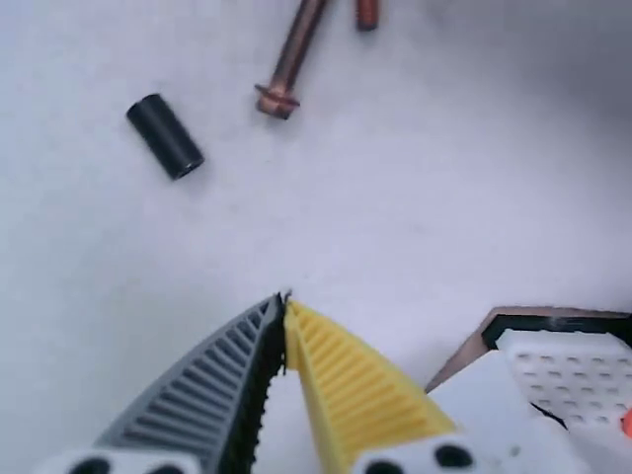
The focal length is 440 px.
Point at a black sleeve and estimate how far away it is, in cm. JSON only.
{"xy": [165, 135], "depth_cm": 19.4}
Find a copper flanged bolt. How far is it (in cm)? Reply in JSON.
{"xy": [291, 60], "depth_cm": 18.2}
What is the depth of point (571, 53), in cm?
17.6
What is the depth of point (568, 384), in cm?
19.5
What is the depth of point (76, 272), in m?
0.234
